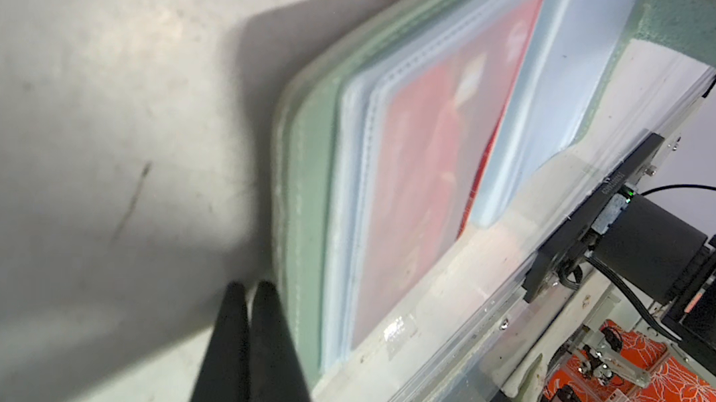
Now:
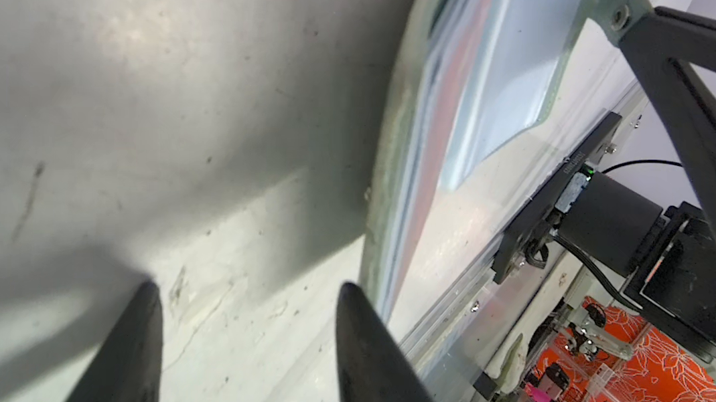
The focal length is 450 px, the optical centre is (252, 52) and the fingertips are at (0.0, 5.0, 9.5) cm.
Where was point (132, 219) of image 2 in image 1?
[219, 223]
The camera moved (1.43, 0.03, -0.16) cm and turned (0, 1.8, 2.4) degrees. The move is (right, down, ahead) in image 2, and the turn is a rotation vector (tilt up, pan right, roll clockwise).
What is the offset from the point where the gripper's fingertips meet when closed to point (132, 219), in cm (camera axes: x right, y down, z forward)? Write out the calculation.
In image 1: (219, 223)
Lens distortion: small
Without the rotation = (219, 223) rotated by (0, -1.8, -2.4) degrees = (212, 225)
Disparity in x = 212 - 132 = 80 px
Pixels from centre = 212 - 252 = -40 px
Depth = (focal length * move right - pixels from centre * move ahead) / disparity = (450 * 1.43 - (-40) * (-0.16)) / 80 = (643.5 - 6.4) / 80 = 637.1 / 80 = 8.0 cm
Right of the camera ≈ -2.1 cm
Down from the camera ≈ 2.8 cm
From the fingertips = (right, down, depth) - fingertips = (-2.1, 2.8, 8.0) - (0.0, 5.0, 9.5) = (-2.1, -2.2, -1.5) cm
If I closed now, would that point be between the fingertips? no
